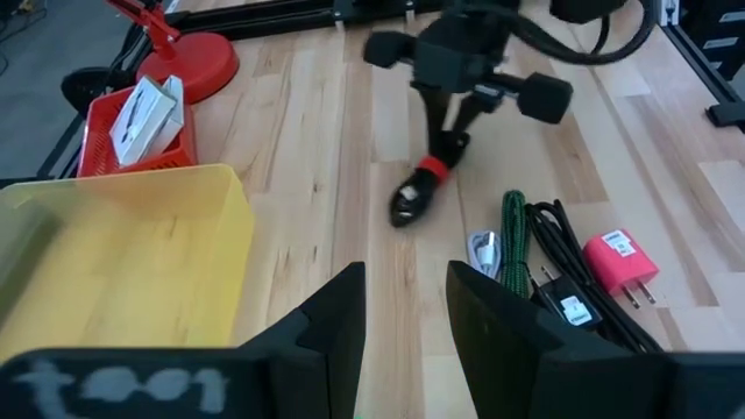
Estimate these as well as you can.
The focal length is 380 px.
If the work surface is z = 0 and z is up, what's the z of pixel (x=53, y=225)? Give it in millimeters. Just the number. 18
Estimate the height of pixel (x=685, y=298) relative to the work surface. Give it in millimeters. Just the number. 0
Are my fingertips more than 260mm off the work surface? No
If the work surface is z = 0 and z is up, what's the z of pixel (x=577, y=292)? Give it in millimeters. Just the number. 31
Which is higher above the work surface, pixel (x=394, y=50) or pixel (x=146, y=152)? pixel (x=394, y=50)
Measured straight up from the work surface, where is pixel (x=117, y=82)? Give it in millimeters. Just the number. 32
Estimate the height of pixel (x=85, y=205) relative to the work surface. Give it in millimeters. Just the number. 34
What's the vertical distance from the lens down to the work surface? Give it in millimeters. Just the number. 303
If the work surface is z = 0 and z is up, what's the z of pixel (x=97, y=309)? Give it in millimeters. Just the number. 0
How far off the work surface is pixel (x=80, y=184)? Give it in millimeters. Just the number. 63
